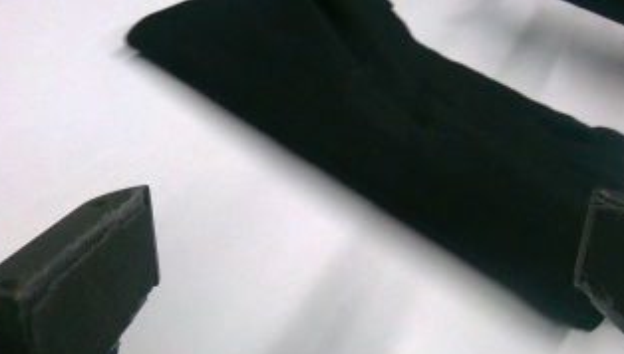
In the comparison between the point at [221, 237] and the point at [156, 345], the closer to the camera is the point at [156, 345].
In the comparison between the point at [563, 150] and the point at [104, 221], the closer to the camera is the point at [104, 221].
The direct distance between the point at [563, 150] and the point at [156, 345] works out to 0.277 m.
